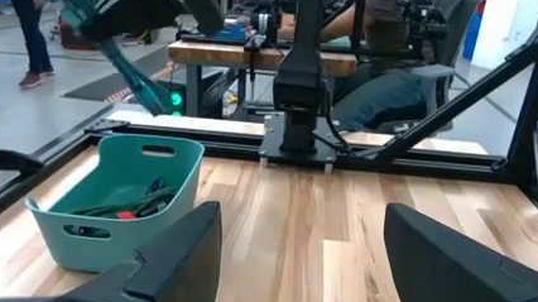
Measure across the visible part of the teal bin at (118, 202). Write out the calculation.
Physical size ~ 21.9 cm
Edges: (48, 251), (189, 140)
Apparent size = sqrt((189 - 48)**2 + (251 - 140)**2) = 179 px
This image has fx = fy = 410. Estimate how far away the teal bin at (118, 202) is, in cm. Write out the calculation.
Distance = focal length * physical size / apparent size = 410 * 21.9 / 179 = 50.2 cm
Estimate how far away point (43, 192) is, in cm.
55.5
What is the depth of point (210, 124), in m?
0.813
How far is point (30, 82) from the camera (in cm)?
368.5
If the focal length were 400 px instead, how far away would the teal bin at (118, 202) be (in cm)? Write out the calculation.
Distance = focal length * physical size / apparent size = 400 * 21.9 / 179 = 48.9 cm
